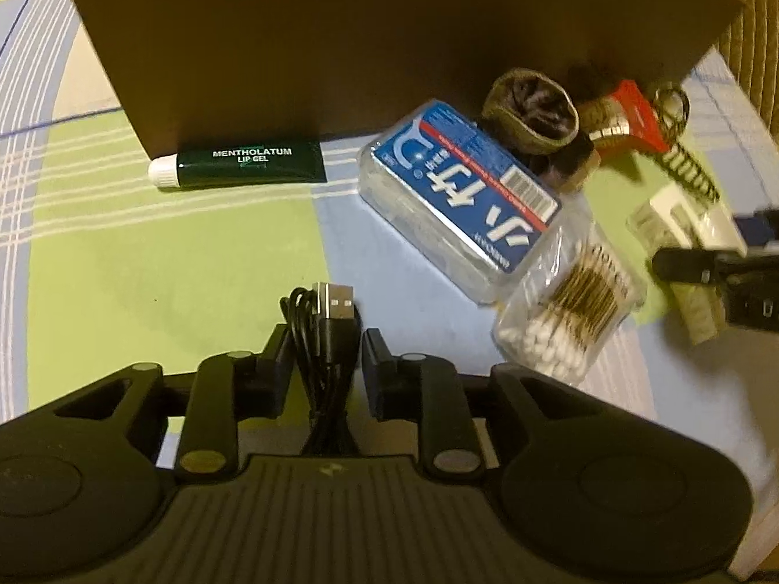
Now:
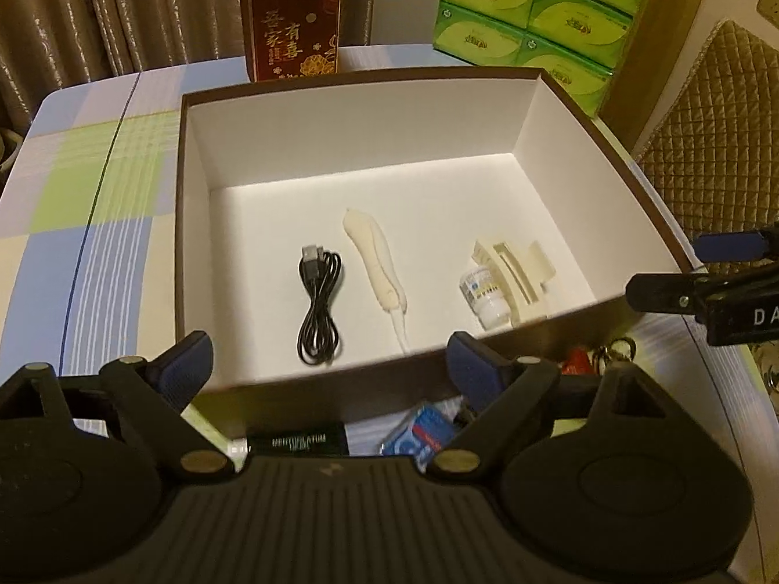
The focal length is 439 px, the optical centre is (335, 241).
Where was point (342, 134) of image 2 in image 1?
out of view
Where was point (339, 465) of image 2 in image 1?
on the gripper
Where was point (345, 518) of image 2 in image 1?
on the gripper
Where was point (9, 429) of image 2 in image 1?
on the gripper
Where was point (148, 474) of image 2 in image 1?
on the gripper
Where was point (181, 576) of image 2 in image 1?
on the gripper
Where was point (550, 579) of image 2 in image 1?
on the gripper
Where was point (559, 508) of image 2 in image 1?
on the gripper
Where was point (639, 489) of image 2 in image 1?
on the gripper
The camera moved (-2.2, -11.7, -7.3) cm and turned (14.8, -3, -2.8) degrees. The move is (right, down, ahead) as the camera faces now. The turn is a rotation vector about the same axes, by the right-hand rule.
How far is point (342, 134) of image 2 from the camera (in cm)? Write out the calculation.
In image 1: out of view, so can't triangulate
Estimated depth ~ 40.1 cm
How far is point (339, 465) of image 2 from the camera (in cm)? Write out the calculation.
In image 1: it moves with the camera, so can't triangulate
Estimated depth ~ 6.1 cm
